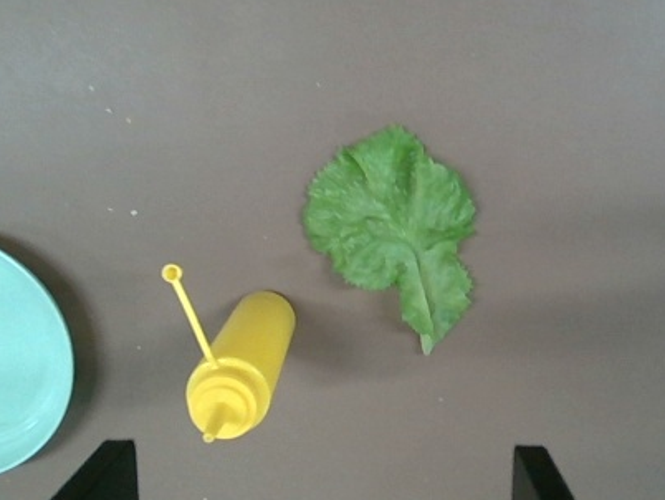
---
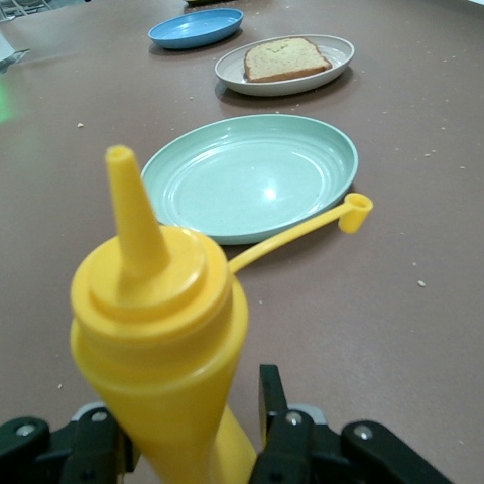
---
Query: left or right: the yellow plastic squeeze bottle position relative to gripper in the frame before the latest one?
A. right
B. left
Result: B.
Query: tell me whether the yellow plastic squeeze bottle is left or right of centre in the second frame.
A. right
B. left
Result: B.
